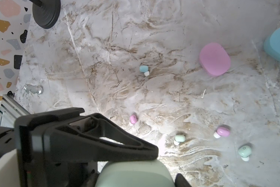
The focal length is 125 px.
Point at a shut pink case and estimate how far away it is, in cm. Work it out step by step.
Position in the image: (214, 58)
Endpoints: (205, 46), (224, 73)
Size in the image = √((224 − 205)² + (73 − 46)²) = 33 px
True size ≈ 5.9 cm
Distance from the camera = focal length × true size / size in the image = 125 × 5.9 / 33 = 22.3 cm
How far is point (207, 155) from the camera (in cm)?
26.6
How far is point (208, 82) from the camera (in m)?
0.26
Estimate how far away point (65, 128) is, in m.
0.09
